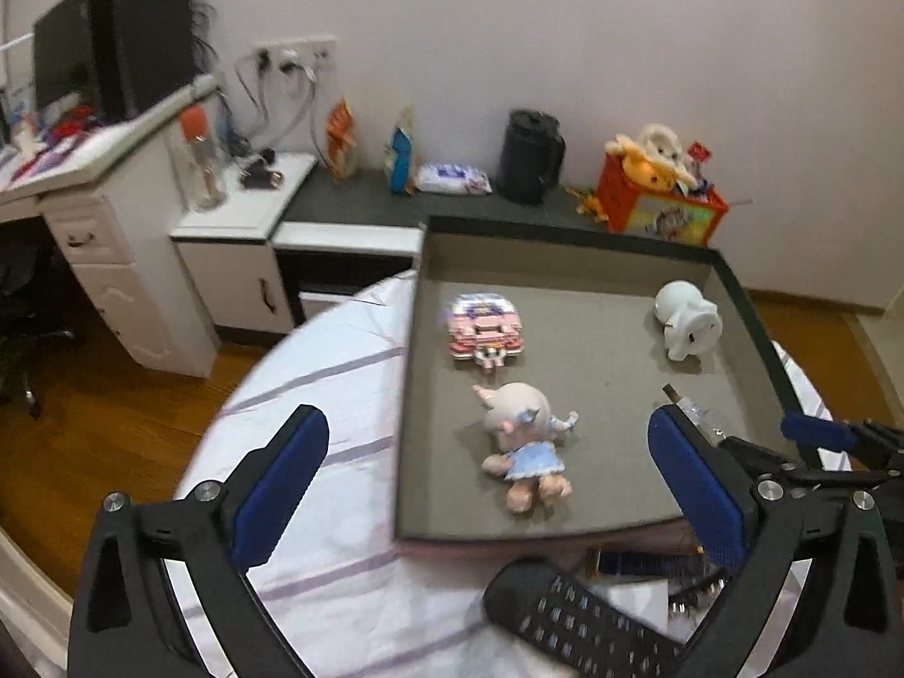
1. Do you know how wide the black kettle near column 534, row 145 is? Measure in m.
0.152 m
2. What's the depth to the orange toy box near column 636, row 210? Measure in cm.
91.3 cm
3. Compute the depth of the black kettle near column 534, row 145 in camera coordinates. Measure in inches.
34.4 in
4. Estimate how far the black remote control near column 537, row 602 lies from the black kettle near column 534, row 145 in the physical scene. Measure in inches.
35.3 in
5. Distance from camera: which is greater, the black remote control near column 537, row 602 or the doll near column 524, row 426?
the doll
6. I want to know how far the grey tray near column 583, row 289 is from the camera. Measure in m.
0.337 m
